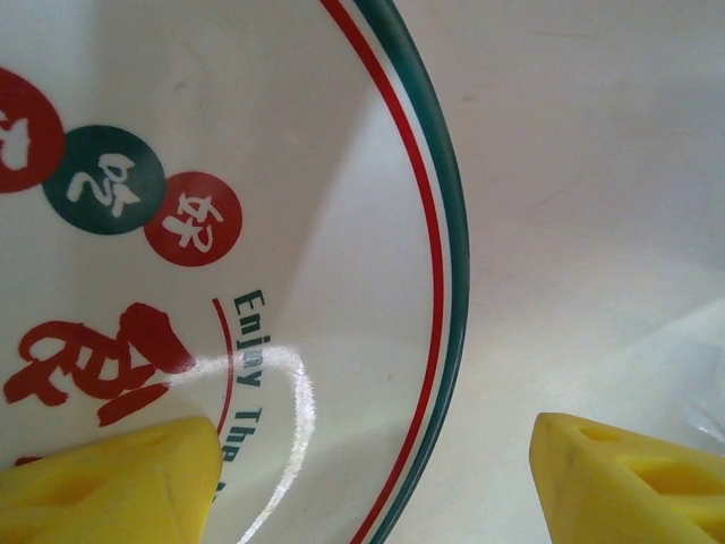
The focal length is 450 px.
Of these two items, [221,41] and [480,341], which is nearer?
[221,41]

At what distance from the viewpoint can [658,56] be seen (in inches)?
5.80

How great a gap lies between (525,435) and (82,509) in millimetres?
158

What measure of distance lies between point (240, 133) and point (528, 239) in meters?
0.10

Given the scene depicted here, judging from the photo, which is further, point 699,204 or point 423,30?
point 699,204

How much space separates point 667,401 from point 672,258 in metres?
0.11

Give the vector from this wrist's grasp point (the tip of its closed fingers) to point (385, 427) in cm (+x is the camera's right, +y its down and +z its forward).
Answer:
(0.5, 0.8, 2.9)

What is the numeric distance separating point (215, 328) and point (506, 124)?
0.293 feet

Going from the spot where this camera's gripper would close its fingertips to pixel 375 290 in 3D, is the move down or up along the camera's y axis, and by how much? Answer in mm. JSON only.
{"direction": "up", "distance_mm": 30}

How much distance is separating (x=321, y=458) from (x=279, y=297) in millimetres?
47

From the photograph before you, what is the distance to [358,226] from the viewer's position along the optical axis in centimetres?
9.9

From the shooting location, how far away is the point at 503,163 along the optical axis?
4.78 inches

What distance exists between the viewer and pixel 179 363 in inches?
3.37

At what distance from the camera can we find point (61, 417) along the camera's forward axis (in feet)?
0.25

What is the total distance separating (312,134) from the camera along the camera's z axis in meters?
0.09

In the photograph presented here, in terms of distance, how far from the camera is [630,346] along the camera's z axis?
20.5 centimetres

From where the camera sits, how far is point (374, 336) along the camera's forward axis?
111mm

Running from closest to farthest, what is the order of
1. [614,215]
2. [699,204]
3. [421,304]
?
[421,304] → [614,215] → [699,204]

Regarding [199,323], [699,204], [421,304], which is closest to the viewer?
[199,323]

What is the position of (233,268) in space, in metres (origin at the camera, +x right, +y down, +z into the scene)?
(-0.025, -0.001, 0.087)

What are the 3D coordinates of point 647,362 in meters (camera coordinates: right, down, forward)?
(0.144, 0.046, 0.224)

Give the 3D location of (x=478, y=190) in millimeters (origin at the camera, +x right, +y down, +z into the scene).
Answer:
(31, -22, 119)

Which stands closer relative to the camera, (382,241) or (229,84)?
(229,84)

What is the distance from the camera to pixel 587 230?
155 mm

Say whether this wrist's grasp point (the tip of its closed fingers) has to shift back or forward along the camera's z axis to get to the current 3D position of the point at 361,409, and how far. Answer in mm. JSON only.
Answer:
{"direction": "forward", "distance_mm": 23}

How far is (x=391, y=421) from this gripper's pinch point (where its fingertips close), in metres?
0.03

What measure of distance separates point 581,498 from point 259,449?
0.07m
